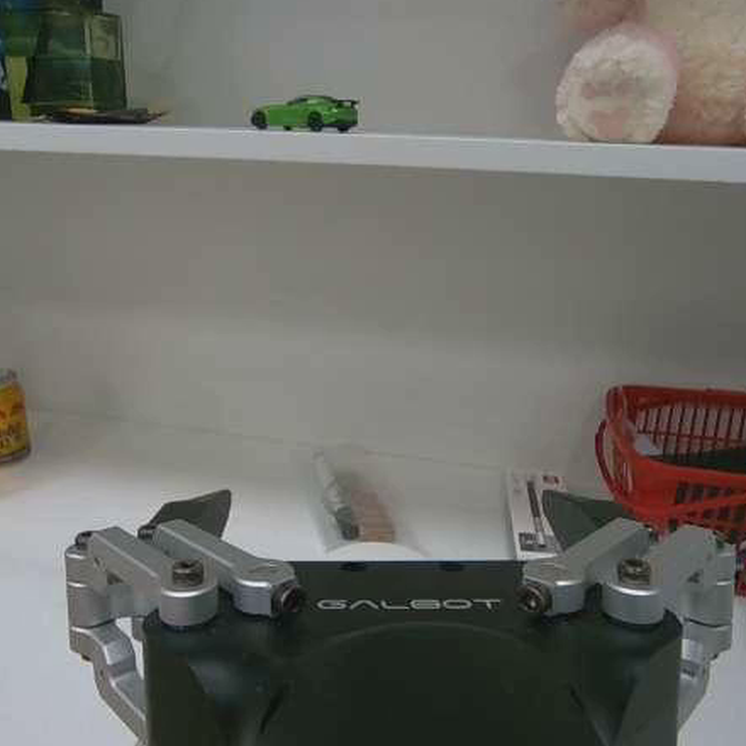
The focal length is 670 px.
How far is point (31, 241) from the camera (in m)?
0.763
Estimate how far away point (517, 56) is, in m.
0.595
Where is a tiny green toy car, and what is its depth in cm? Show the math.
Position in the image: (311, 112)
Edges: (253, 113), (356, 113)
Apparent span = 356 - 253 = 103 px
True span ≈ 7.7 cm
Distance from the camera = focal length · true span / apparent span = 670 · 7.7 / 103 = 50.1 cm
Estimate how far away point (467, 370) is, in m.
0.696
